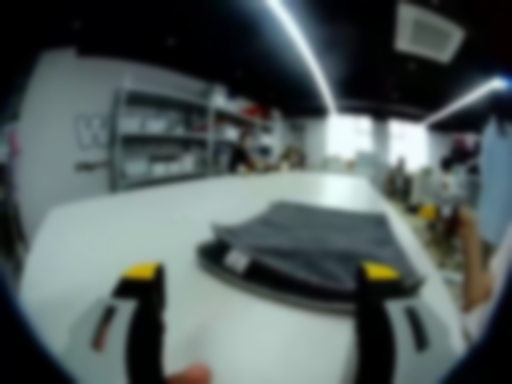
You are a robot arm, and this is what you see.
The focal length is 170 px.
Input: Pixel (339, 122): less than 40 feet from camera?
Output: Yes.
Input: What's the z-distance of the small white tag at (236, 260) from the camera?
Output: 0.6 feet.
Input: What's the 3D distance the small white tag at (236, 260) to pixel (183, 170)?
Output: 8.5 feet.
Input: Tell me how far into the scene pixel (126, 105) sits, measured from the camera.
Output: 5.4 feet.
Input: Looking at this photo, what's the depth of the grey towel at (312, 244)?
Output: 0.8 feet.
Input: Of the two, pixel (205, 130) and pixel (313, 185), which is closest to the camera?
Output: Pixel (313, 185).
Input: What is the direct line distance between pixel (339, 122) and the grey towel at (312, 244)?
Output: 20.9 feet.
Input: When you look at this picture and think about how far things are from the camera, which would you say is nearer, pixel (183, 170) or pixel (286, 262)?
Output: Pixel (286, 262).
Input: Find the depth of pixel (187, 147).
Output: 9.4 feet.
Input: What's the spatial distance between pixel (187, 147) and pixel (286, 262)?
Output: 10.3 feet.
